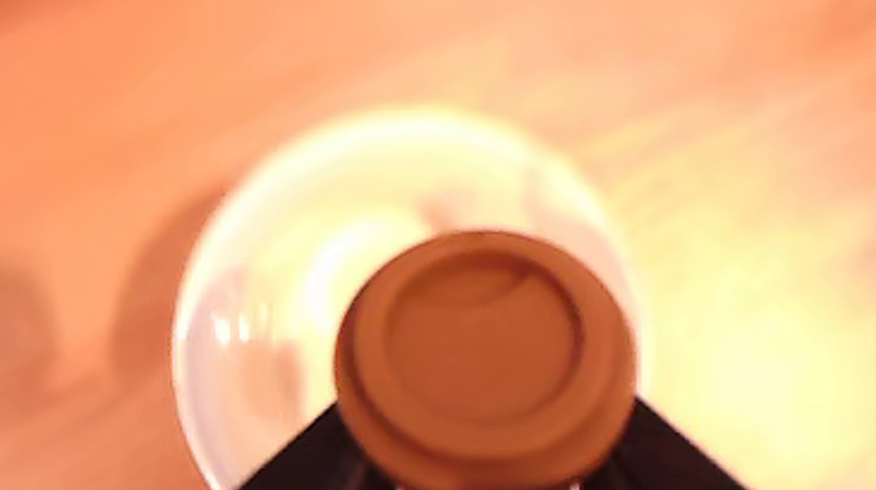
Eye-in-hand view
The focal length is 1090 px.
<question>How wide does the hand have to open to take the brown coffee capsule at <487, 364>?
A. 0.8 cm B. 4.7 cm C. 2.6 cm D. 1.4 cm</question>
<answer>C</answer>
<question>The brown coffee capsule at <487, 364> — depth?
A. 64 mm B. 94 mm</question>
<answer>B</answer>
